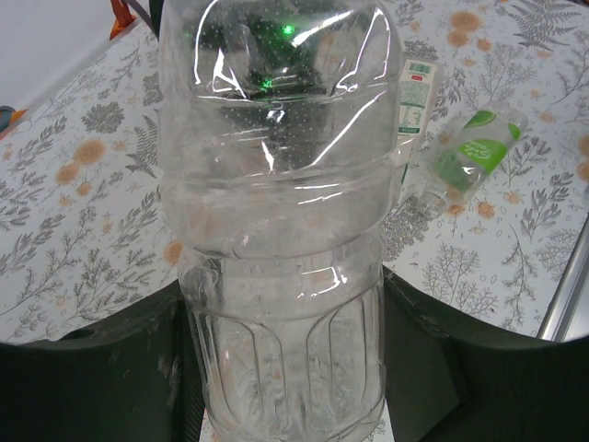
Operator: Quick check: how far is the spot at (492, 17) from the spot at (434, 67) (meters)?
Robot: Close to 0.226 meters.
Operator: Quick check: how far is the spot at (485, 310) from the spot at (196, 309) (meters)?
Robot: Close to 0.364 meters.
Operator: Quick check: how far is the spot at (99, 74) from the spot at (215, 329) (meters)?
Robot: Close to 0.587 meters.
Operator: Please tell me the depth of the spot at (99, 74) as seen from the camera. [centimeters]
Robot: It's about 55.2 centimeters away.
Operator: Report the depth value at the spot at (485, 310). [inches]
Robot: About 14.9 inches.
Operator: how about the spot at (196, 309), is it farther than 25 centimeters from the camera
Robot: Nope
